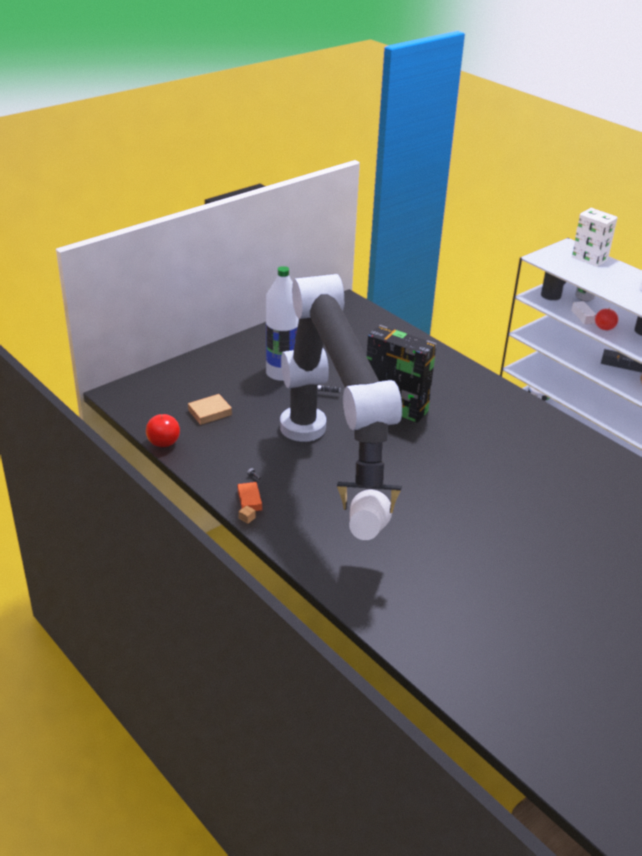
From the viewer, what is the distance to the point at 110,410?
249.6 centimetres

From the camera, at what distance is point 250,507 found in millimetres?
2175

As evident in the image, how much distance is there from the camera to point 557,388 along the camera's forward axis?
11.072 feet

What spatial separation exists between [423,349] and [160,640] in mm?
929

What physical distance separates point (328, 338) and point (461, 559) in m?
0.553

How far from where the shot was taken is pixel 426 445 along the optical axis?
2422 mm

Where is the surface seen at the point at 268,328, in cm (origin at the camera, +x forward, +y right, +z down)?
(255.8, -13.7, -25.9)

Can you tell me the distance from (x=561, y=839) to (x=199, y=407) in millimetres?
1292

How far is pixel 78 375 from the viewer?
2517 millimetres

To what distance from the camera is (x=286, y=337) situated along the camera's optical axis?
8.376 feet

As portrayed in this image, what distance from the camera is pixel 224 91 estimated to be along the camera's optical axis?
6.747 meters

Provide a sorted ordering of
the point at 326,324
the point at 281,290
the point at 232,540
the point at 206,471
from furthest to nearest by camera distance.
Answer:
the point at 232,540, the point at 281,290, the point at 206,471, the point at 326,324

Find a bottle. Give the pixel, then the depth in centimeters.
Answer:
[279,323], 252.7 centimeters

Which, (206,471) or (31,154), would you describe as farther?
(31,154)

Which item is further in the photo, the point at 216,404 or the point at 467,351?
the point at 467,351

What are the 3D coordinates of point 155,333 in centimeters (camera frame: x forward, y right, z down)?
(262.1, -44.5, -25.2)

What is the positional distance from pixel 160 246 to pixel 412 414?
2.536 feet

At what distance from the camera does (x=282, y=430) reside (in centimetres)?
243.0
